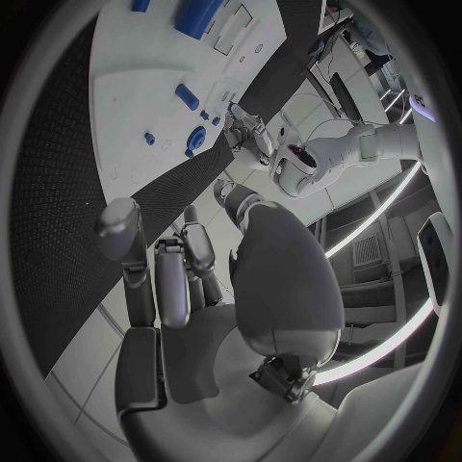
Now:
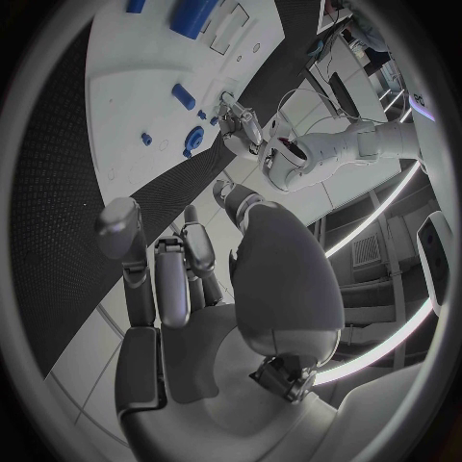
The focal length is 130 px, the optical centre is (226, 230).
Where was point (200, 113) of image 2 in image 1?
[203, 113]
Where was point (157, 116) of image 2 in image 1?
[160, 116]
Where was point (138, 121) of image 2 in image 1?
[141, 121]
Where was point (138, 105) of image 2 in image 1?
[141, 104]
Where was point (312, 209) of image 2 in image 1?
[313, 209]
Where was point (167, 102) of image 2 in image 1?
[171, 102]
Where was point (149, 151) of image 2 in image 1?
[152, 151]
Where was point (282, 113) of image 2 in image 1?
[284, 114]
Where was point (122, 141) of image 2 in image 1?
[126, 140]
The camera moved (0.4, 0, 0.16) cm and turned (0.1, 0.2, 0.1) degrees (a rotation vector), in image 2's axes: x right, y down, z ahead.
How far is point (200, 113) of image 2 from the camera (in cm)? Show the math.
Same point in image 1: (203, 113)
Lens distortion: too large to triangulate
Depth ~ 23.9 cm
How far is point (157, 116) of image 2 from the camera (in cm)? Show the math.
Same point in image 1: (160, 116)
Lens distortion: too large to triangulate
Depth ~ 14.9 cm
